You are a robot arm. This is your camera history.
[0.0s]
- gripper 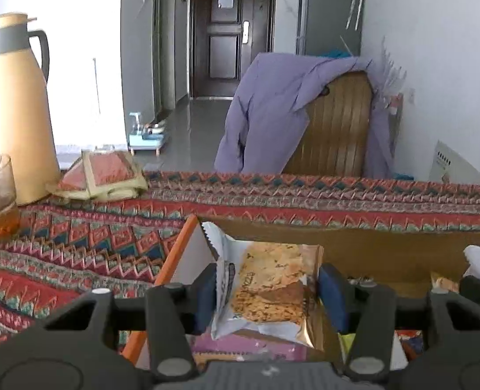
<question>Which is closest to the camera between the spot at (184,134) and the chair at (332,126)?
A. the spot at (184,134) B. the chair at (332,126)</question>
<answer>B. the chair at (332,126)</answer>
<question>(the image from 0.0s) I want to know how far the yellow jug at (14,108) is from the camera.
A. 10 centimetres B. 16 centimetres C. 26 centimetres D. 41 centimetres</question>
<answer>D. 41 centimetres</answer>
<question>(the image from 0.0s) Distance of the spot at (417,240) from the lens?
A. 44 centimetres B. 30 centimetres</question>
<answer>B. 30 centimetres</answer>
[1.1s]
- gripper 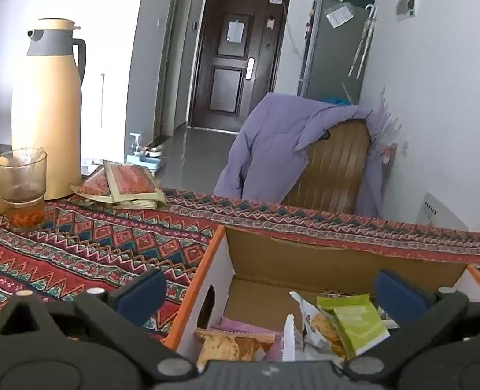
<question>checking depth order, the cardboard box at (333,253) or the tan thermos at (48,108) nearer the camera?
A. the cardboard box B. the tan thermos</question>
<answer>A. the cardboard box</answer>
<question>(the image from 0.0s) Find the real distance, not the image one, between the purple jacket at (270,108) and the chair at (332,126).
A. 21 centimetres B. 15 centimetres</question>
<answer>A. 21 centimetres</answer>
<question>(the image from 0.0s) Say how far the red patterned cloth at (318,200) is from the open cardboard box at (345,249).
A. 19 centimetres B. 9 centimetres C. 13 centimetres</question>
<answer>A. 19 centimetres</answer>
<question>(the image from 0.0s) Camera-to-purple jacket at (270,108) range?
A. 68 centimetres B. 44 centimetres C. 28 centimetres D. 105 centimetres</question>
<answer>D. 105 centimetres</answer>
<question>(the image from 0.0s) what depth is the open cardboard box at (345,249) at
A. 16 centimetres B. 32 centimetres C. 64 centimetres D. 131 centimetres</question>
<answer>B. 32 centimetres</answer>
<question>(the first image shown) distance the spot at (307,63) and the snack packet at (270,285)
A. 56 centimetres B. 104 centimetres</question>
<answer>B. 104 centimetres</answer>
